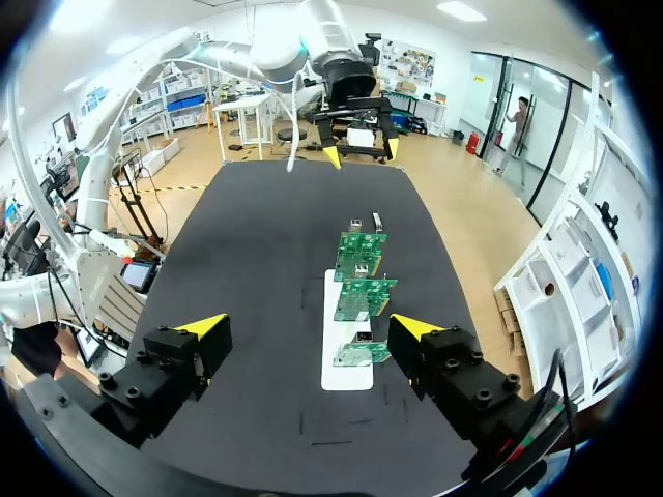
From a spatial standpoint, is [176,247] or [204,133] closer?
[176,247]

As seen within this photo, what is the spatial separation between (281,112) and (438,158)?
9.194ft

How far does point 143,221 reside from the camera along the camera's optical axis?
62.63 inches

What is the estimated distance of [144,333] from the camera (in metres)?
0.296

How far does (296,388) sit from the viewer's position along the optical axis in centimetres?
27.4

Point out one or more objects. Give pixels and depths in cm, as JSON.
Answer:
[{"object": "white stand", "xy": [347, 372], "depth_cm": 29.3}]

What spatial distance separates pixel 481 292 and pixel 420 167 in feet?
5.935

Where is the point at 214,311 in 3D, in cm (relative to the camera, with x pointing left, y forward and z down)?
(18.7, 35.4, 12.7)

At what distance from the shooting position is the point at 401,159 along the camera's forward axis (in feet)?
8.391

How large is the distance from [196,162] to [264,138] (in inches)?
38.68

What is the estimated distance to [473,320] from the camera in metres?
1.083

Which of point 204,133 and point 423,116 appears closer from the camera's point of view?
point 204,133

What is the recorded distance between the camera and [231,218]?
0.526m

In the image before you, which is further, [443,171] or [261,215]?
[443,171]

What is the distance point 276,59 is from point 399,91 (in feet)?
13.676

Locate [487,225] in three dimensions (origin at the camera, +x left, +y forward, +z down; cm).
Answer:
(-174.2, 175.0, -17.0)

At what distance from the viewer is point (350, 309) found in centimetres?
29.8

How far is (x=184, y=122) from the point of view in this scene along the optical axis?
3503 millimetres
